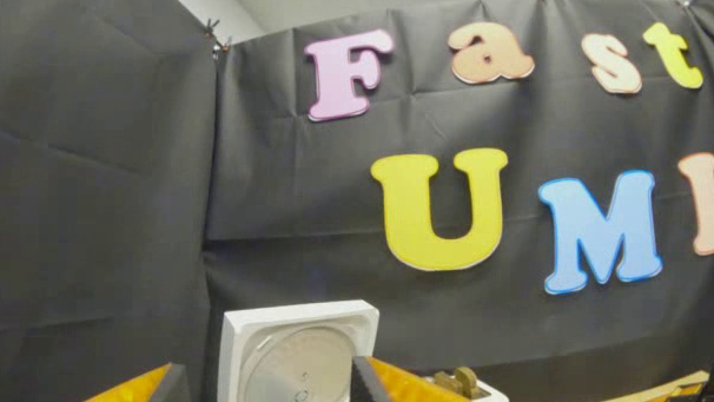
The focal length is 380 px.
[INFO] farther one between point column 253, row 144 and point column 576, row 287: point column 253, row 144
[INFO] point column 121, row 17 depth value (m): 0.789
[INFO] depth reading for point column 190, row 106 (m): 1.149
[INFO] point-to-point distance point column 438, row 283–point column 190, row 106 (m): 1.003
